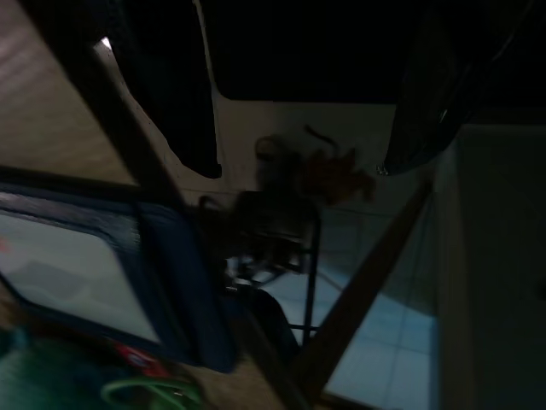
(1) Given 3 cm, is point <117, 55> nearer the camera than that?
Solution: nope
(2) How far does the camera sit from point <456, 70>? A rough figure will do.
Solution: 7 cm.
(3) What's the distance from my viewpoint to point <37, 217>? A rough figure will do.
Solution: Roughly 12 cm.
